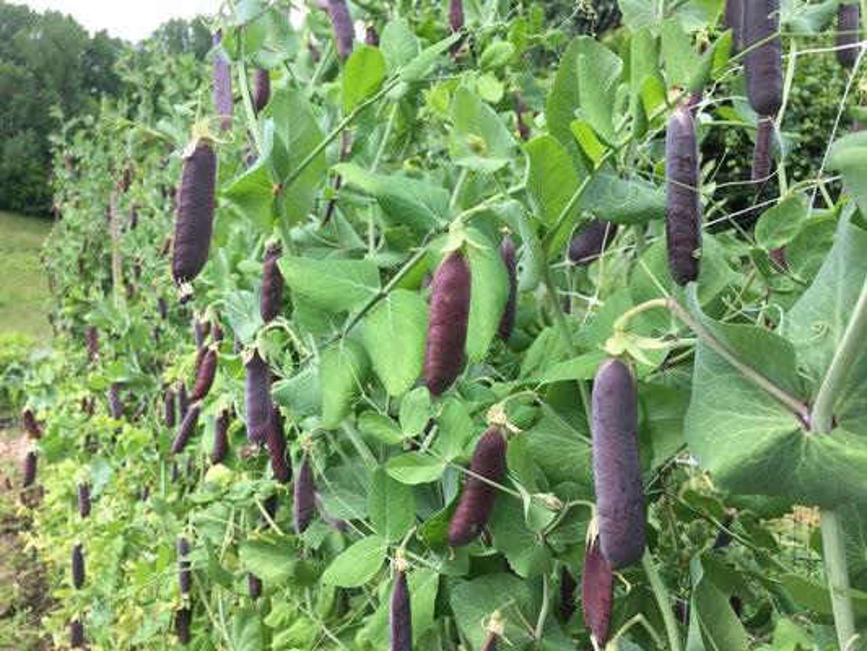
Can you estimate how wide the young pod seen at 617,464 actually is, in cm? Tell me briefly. I'd estimate 1.5 cm.
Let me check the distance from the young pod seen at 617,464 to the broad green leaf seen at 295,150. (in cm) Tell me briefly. Roughly 25.2 cm in a straight line.
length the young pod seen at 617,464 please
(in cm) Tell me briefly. Best guess, 7.1 cm.
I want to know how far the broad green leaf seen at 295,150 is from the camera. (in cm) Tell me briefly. The depth is 56.7 cm.
